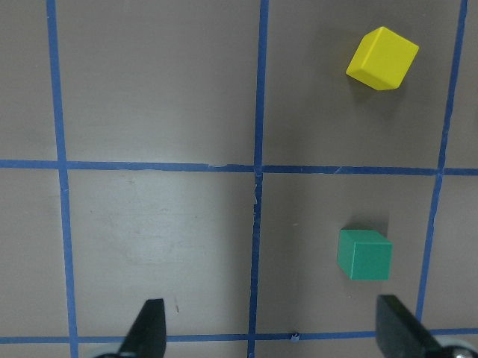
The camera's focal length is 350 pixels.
From the tips of the fingers, how far forward along the approach axis is the green cube?
(A) 0.545 m
(B) 0.254 m
Answer:
B
Give the horizontal offset in the image from the fingertips to the green cube.
(A) 0.137 m to the left
(B) 0.137 m to the right
Answer:
B
